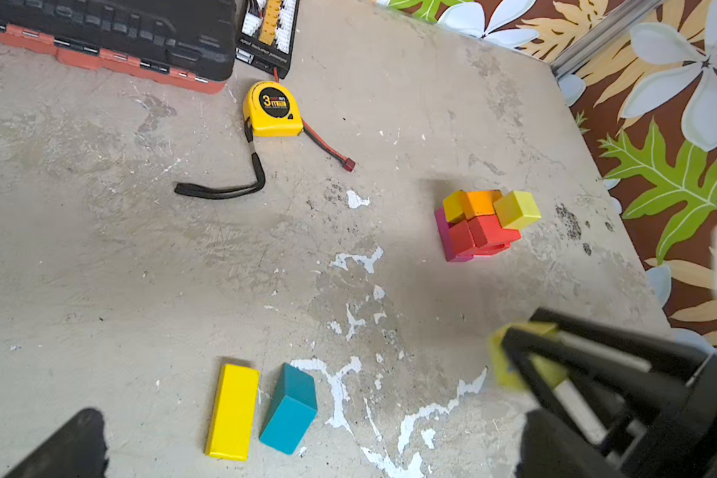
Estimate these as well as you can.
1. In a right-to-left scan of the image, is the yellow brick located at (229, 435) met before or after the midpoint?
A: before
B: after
B
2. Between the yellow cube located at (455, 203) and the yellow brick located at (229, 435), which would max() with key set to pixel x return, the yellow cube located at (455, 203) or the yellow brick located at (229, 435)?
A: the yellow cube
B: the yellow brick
A
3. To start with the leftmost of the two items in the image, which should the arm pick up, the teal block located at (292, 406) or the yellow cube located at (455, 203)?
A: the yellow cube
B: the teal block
B
